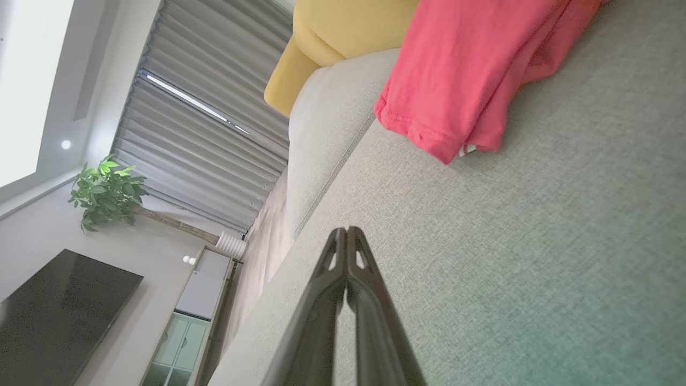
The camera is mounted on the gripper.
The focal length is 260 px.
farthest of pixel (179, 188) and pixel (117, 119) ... Pixel (179, 188).
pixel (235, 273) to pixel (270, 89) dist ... 2.21 m.
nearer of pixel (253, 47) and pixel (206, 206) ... Pixel (253, 47).
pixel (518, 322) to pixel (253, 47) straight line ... 3.77 m.
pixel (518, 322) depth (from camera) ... 0.12 m.
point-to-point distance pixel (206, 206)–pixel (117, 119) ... 1.49 m.
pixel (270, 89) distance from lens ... 2.55 m.
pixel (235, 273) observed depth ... 3.33 m.
